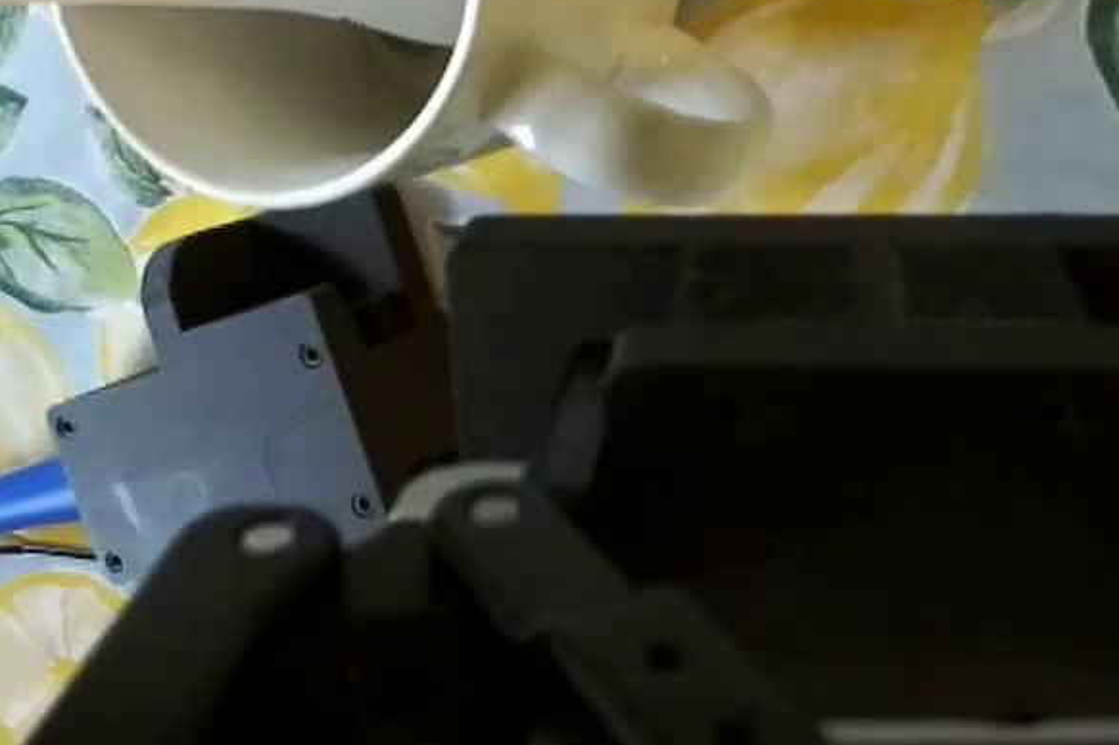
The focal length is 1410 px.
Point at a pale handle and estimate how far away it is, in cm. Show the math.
Location: (645, 133)
Edges: (534, 58), (749, 165)
Size in the image = sqrt((749 - 534)^2 + (165 - 58)^2) = 240 px
Actual size ≈ 4.1 cm
Depth = focal length * actual size / size in the image = 1410 * 4.1 / 240 = 24.1 cm
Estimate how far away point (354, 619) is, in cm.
11.5
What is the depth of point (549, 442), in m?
0.138
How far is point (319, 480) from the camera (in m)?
0.305
